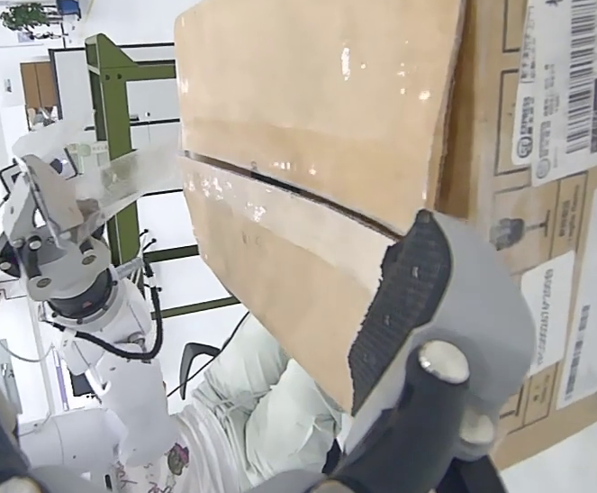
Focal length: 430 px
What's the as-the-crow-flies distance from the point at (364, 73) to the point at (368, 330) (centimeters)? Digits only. 10.8
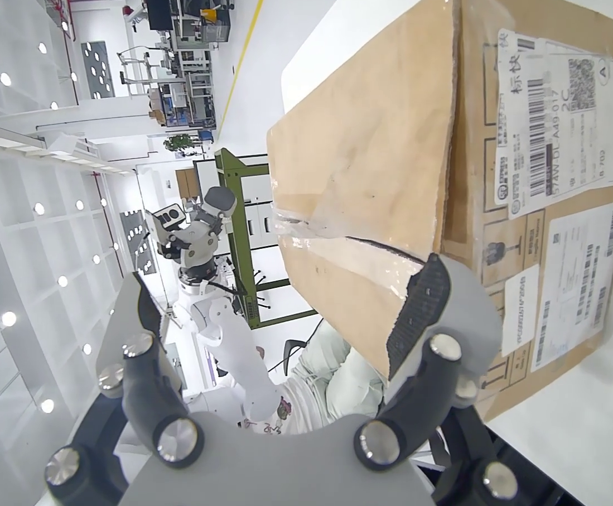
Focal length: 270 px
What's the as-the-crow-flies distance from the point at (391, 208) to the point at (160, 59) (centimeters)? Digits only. 674.9
